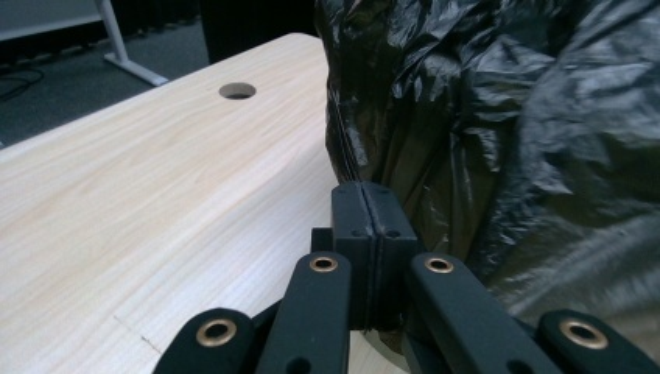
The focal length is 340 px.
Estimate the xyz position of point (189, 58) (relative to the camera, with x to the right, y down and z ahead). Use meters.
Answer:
(-0.860, -0.786, 2.054)

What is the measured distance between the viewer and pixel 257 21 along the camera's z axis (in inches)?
63.01

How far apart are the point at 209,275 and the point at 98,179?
0.529 feet

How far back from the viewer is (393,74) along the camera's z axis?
134 millimetres

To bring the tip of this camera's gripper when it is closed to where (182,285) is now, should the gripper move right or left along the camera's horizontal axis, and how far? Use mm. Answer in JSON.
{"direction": "left", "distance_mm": 118}

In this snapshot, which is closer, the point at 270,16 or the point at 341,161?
the point at 341,161

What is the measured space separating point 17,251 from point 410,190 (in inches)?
11.83

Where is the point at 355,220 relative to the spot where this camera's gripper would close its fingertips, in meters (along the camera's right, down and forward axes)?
(-0.003, 0.001, -0.025)

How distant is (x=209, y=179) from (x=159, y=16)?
2480mm

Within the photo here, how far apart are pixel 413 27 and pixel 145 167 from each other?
0.996ft

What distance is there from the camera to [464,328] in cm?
5.4

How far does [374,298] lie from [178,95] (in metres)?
0.443

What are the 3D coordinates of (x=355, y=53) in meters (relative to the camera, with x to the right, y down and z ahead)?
(0.012, -0.062, 0.156)

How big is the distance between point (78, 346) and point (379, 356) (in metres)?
0.192

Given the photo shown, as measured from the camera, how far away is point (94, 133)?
370mm

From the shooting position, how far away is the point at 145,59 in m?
1.991

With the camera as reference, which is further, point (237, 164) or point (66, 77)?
point (66, 77)

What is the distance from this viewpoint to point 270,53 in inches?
22.22

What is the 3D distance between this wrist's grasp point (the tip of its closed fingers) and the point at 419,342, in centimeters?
5.0

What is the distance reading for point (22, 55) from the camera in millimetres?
1814

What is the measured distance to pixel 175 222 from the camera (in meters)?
0.291

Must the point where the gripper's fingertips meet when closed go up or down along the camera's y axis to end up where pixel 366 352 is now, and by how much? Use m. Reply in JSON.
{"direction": "down", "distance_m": 0.103}

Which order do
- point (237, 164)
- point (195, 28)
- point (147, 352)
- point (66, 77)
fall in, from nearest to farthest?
point (147, 352) < point (237, 164) < point (66, 77) < point (195, 28)

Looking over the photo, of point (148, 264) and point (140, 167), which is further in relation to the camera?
point (140, 167)

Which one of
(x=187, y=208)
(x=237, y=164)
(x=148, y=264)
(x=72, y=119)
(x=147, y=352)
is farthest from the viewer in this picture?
(x=72, y=119)

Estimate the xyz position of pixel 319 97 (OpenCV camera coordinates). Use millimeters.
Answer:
(-14, -126, 473)

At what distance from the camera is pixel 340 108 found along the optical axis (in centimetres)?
16.9
